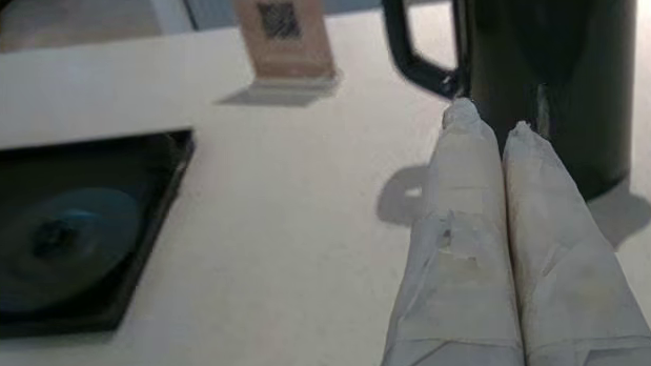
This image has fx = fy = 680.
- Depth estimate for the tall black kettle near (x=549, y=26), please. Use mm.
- About 438 mm.
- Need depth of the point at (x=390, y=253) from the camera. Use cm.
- Approximately 53.1 cm.
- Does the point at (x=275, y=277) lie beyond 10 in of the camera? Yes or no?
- Yes.
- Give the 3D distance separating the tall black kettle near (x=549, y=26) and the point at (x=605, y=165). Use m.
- Straight line: 0.136 m.
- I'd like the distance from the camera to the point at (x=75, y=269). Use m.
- Its depth is about 0.571 m.
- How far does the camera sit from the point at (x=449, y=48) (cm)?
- Roughly 75.4 cm.
